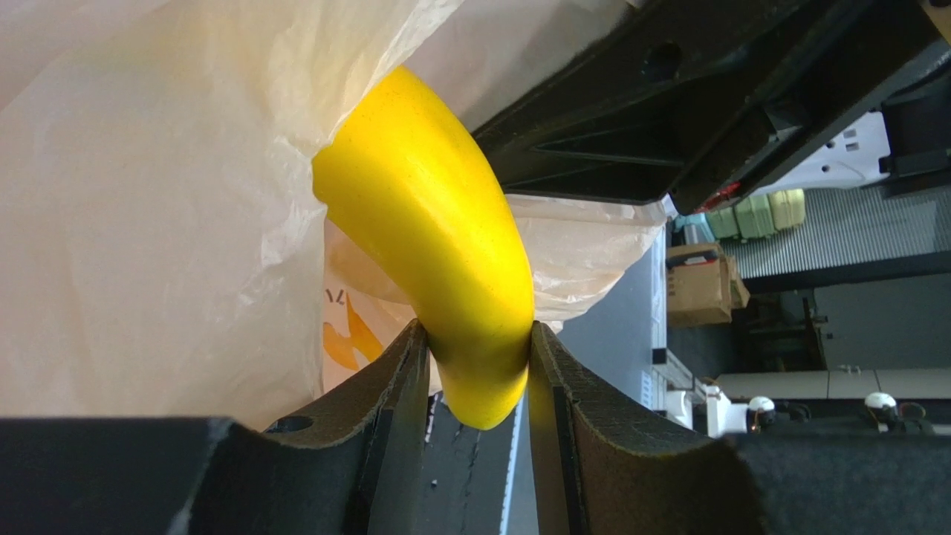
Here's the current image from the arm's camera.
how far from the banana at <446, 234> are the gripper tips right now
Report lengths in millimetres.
55
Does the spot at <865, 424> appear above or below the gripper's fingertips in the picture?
below
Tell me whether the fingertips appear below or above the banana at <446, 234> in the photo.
below
